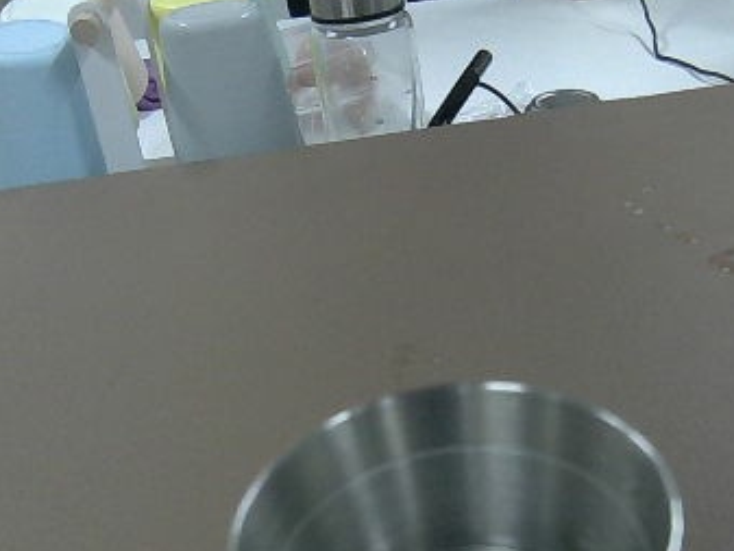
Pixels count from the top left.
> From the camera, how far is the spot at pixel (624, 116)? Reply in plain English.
Close to 51 cm.
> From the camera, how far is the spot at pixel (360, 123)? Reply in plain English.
Close to 58 cm.
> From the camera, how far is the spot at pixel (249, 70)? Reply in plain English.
Close to 56 cm.
